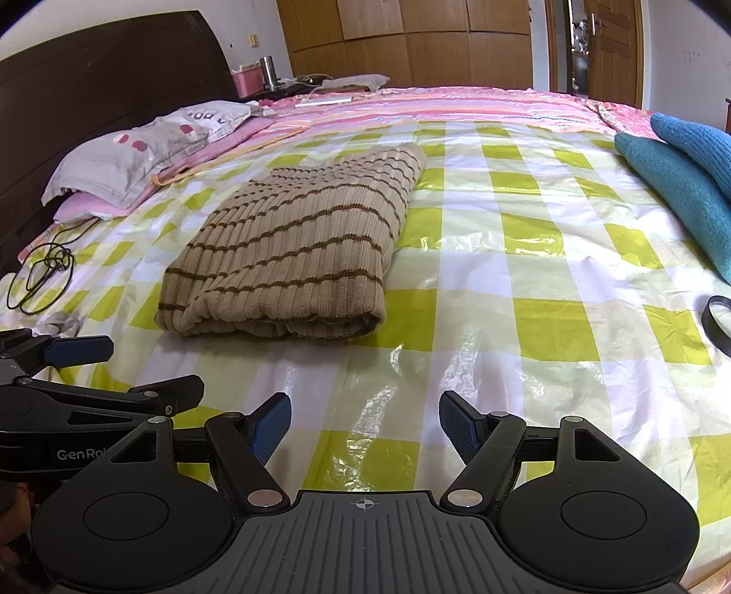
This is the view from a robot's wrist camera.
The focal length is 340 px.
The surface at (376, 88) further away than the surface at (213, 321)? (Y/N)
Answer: Y
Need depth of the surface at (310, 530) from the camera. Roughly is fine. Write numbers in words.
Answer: five centimetres
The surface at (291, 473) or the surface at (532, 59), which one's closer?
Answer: the surface at (291, 473)
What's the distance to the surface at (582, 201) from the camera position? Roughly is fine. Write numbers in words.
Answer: thirty-one centimetres
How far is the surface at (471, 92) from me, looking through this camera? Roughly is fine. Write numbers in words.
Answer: ninety-four centimetres
